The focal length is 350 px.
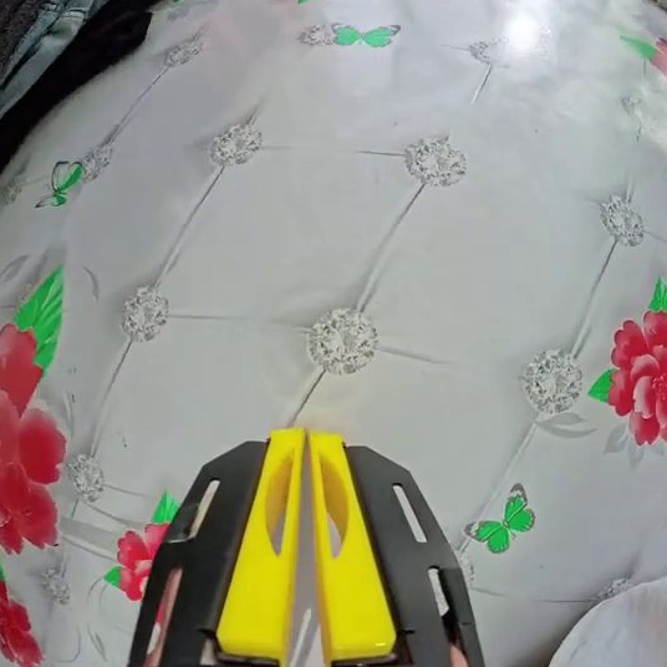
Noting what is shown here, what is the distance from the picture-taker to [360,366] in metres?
0.201

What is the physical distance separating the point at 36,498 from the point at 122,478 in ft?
0.361

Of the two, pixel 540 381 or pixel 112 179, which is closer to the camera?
pixel 540 381

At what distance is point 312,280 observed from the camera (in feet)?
0.694

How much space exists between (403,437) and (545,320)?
115mm

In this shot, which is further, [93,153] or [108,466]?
[93,153]

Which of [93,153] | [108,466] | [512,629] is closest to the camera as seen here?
[512,629]

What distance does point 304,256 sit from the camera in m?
0.215

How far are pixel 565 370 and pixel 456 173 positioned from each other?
140 mm

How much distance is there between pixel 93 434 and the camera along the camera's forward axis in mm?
209

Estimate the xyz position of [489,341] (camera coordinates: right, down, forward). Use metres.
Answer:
(0.092, 0.001, 0.198)

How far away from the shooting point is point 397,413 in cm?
19.4

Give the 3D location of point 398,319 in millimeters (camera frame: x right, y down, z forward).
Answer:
(38, -9, 204)

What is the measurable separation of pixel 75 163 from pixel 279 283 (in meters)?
0.242

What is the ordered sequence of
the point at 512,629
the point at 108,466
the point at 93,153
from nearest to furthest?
the point at 512,629 < the point at 108,466 < the point at 93,153

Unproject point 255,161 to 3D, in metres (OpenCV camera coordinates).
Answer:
(-0.051, -0.121, 0.230)

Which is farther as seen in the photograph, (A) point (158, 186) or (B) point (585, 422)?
(A) point (158, 186)

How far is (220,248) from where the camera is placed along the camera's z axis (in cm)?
22.1

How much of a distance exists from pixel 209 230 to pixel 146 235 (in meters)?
0.051

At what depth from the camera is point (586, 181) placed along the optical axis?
210mm

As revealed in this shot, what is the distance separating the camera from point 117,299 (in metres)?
0.223

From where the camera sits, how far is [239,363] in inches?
8.14

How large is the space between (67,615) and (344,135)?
1.489 feet
